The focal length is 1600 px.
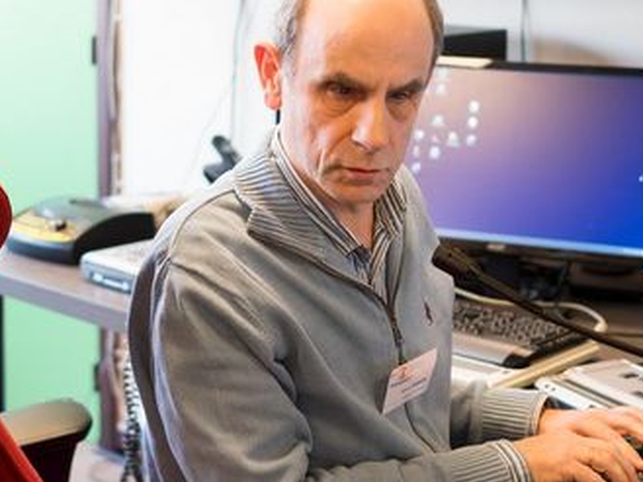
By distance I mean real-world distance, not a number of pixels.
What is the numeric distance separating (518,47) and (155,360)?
1.51m

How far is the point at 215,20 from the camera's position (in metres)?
3.38

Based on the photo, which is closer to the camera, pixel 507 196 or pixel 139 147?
pixel 507 196

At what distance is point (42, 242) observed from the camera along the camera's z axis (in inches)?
109

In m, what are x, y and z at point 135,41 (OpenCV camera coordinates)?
(-0.42, -0.45, 3.57)

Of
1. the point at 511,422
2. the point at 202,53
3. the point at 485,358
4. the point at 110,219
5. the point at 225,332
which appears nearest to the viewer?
the point at 225,332

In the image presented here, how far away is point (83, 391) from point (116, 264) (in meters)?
1.34

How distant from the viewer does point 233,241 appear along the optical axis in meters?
1.56

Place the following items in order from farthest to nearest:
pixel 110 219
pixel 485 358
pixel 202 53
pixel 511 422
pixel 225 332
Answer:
pixel 202 53 > pixel 110 219 > pixel 485 358 > pixel 511 422 > pixel 225 332

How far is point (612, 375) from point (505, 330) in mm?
281

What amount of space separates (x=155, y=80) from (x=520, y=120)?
47.5 inches

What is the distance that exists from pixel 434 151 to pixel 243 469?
4.07 feet

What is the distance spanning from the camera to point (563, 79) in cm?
252

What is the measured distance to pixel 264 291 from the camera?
1534mm

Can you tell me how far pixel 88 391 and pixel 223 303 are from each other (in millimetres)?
2412

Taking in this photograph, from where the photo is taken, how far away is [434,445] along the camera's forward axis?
66.8 inches

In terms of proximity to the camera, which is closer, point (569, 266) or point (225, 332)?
point (225, 332)

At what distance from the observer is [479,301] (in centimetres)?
247

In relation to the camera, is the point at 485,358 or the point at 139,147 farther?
the point at 139,147

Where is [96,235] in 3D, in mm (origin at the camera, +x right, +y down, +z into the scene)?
(-388, -10, 2743)

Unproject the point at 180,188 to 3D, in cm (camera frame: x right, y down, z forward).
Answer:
(-31, -12, 354)

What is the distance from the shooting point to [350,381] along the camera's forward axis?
62.8 inches

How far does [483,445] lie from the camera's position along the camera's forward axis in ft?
5.20
